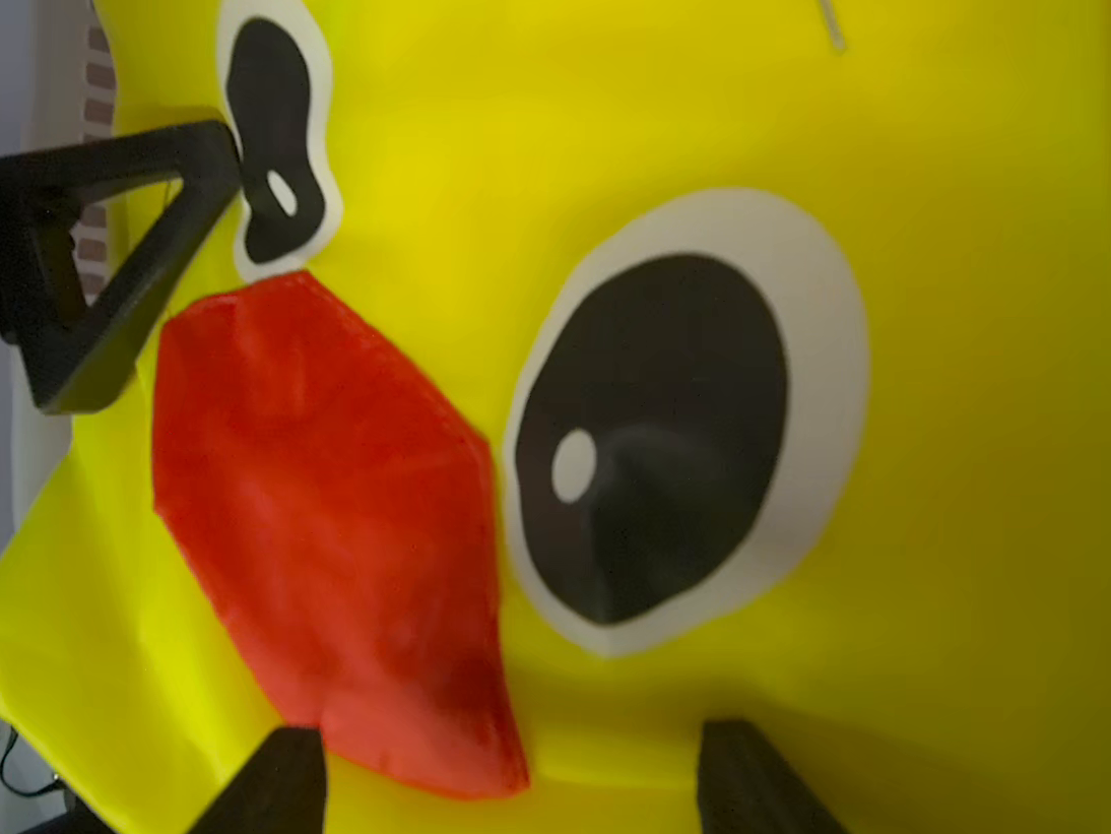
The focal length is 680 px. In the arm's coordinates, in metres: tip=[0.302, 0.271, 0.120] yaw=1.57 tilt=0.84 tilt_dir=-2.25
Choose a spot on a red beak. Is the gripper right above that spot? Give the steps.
Red beak: at (329, 522)
Going straight down, the gripper lands at: (572, 731)
Gap right in the image ≈ -0.047 m
Gap up in the image ≈ 0.026 m
Image right, in the arm's axes = (cos(yaw), sin(yaw)) = (cos(1.57), sin(1.57)) = (0.001, 1.000)
Image up, in the arm's axes = (-sin(yaw), cos(yaw)) = (-1.000, 0.001)
Move = gap right × image right + gap up × image up = -0.047 × (0.001, 1.000) + 0.026 × (-1.000, 0.001) = (-0.026, -0.047) m
Target = tip + move = (0.302, 0.271) + (-0.026, -0.047) = (0.276, 0.224) m
Distance to move = √((-0.026)² + (-0.047)²) = 0.054 m
Lined up (within 0.02 m)? 0.054 ≥ 0.02, so no
